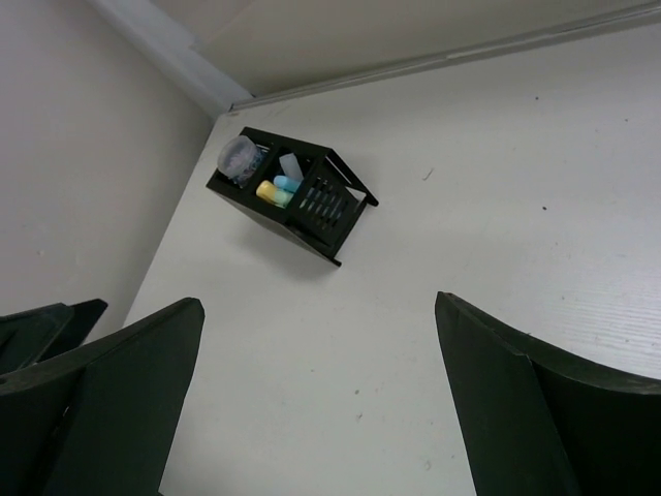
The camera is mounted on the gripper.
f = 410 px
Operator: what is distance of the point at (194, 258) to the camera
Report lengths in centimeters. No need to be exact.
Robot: around 75cm
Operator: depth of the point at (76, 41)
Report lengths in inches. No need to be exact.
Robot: around 30in
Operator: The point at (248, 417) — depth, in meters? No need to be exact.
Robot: around 0.54m
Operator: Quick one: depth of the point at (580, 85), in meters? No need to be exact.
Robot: around 0.49m
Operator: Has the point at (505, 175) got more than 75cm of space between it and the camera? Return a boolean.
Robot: false
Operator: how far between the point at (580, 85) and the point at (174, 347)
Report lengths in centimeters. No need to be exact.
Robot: around 55cm
